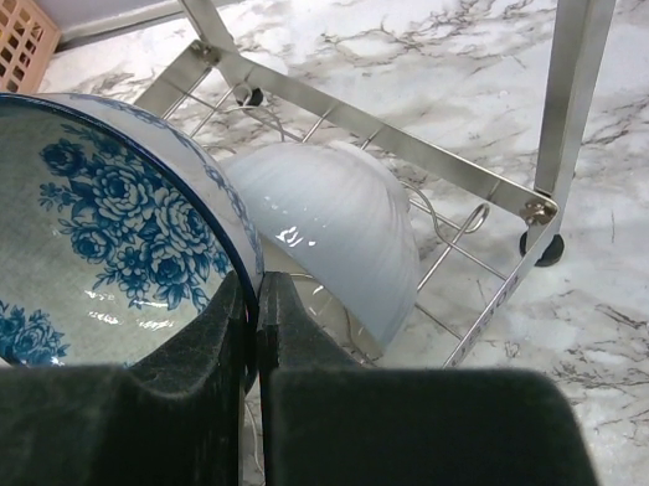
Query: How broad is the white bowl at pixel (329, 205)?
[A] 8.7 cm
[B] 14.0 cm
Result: A
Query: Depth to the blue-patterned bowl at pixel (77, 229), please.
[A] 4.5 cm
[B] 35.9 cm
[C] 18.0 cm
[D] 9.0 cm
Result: C
